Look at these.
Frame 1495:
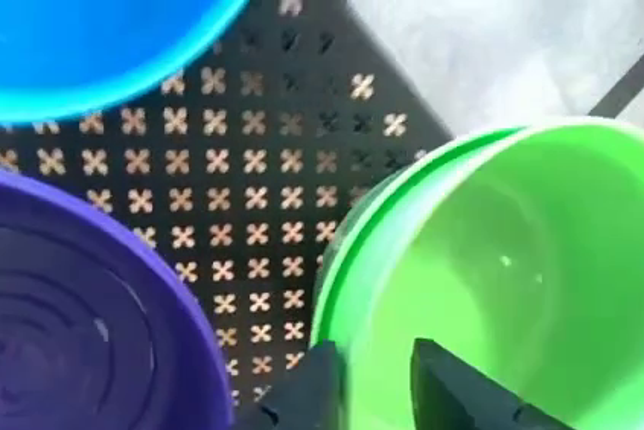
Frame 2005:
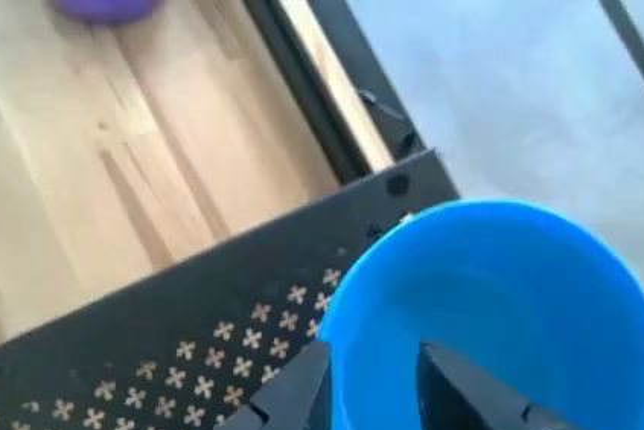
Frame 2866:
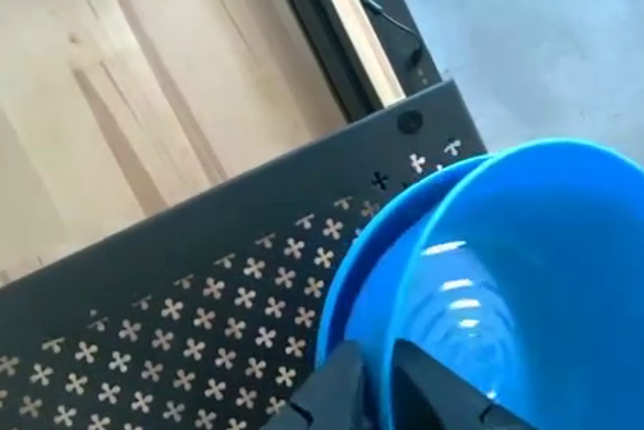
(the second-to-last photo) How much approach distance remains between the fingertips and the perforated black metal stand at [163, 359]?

approximately 7.1cm

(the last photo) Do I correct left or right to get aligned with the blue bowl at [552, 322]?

right

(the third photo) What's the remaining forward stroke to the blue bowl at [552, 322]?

approximately 5.1cm

